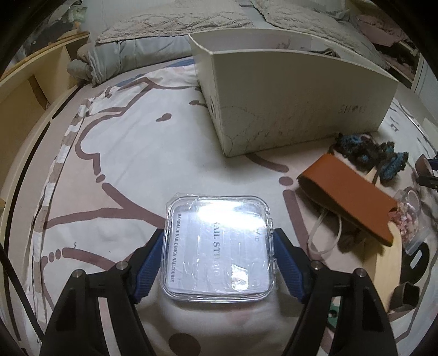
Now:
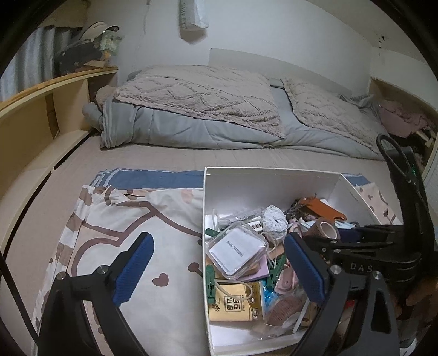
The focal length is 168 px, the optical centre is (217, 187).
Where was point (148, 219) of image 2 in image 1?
[147, 91]
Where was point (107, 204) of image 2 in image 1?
[108, 97]
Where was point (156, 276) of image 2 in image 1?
[159, 116]
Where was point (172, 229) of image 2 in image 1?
[170, 90]
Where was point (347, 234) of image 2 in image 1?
moved
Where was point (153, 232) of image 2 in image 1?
[153, 96]
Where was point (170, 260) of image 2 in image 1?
[172, 104]
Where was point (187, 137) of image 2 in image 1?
[171, 50]
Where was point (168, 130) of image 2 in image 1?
[152, 49]
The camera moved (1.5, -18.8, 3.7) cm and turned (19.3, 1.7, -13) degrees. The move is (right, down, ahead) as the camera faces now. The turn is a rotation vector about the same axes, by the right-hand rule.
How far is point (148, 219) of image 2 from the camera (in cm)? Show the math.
Same point in image 1: (147, 91)
Lens distortion: too large to triangulate
Estimated depth ≈ 31.0 cm
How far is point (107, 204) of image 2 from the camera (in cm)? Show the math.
Same point in image 1: (108, 97)
Lens distortion: too large to triangulate
Estimated depth ≈ 29.7 cm
